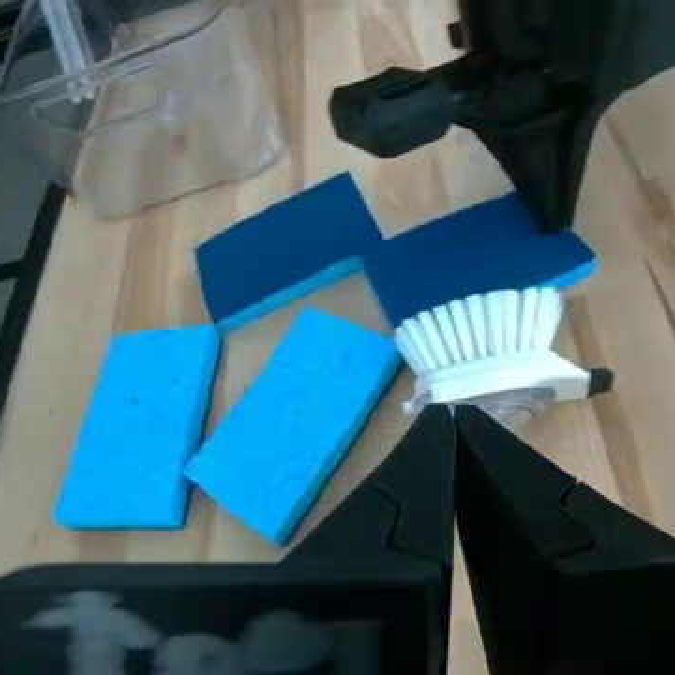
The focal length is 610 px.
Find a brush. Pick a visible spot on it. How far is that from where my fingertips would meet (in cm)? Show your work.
Where the fingertips would meet: at (464, 437), depth ≈ 10.9 cm
Brush: at (473, 345), depth ≈ 25.6 cm
Forward = object depth − fingertip depth = 25.6 − 10.9 = 14.7 cm
Right of the fingertips ≈ 1.8 cm
Down from the fingertips ≈ -1.3 cm
Distance = √(forward² + right² + down²) = √(14.7² + 1.8² + (-1.3)²) = 14.9 cm
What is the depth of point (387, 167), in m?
0.379
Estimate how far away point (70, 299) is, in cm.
38.6
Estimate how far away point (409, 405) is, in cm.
26.3
